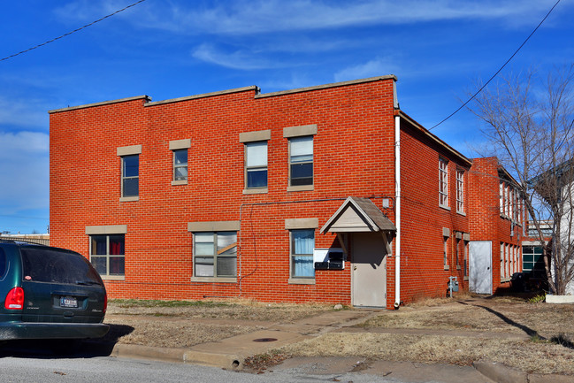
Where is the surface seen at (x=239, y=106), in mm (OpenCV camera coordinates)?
(-1480, -2630, 19375)

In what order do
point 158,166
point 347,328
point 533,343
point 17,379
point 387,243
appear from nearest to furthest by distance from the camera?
point 17,379 → point 533,343 → point 347,328 → point 387,243 → point 158,166

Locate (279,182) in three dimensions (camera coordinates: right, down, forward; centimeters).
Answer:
(-24, -26, 1862)

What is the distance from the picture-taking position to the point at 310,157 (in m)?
18.4

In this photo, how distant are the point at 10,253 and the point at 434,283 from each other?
14672mm

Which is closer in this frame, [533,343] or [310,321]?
[533,343]

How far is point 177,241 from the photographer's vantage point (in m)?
20.1

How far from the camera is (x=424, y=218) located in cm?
1966

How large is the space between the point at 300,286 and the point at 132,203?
676cm

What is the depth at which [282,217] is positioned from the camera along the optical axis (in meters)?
18.5

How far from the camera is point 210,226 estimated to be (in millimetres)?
19531

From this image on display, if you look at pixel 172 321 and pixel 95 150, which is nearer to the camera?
pixel 172 321

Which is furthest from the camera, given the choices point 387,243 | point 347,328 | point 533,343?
point 387,243

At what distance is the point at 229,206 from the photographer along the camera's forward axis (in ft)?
63.5

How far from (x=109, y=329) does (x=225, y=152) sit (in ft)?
30.8

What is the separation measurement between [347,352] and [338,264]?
753 centimetres

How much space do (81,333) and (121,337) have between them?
159cm

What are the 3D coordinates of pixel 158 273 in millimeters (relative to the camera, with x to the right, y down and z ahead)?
(-4178, 2680, 20375)

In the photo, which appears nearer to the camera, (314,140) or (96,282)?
(96,282)

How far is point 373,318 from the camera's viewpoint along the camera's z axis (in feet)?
46.8

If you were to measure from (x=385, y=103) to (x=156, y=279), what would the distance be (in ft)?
30.7

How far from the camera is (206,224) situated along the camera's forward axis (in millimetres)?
19594

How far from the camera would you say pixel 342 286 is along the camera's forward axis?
17.4 m
